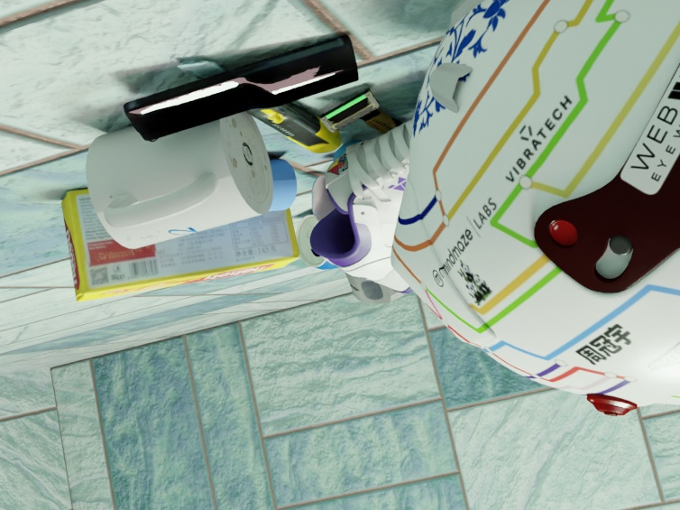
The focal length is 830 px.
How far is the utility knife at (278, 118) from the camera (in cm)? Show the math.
Opposite edges: (191, 57), (336, 150)
Real size across the view ≈ 12.3 cm
Size in pixels = sqrt((336 - 191)^2 + (150 - 57)^2) = 172 px
Distance from the camera = focal length * real size / size in pixels = 830 * 12.3 / 172 = 59.4 cm
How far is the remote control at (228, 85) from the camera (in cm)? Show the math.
Opposite edges: (132, 127), (354, 56)
Real size across the view ≈ 14.4 cm
Size in pixels = sqrt((354 - 132)^2 + (127 - 56)^2) = 233 px
Distance from the camera = focal length * real size / size in pixels = 830 * 14.4 / 233 = 51.3 cm
